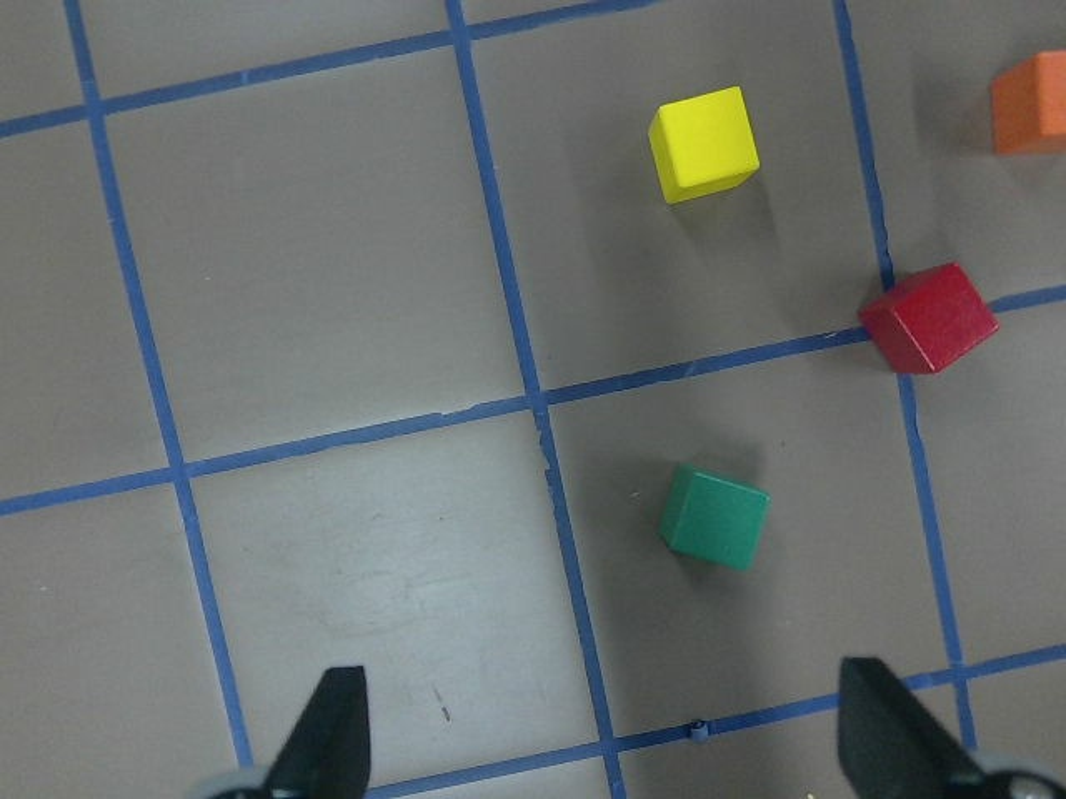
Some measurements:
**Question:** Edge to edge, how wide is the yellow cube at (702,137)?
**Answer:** Roughly 5.7 cm.

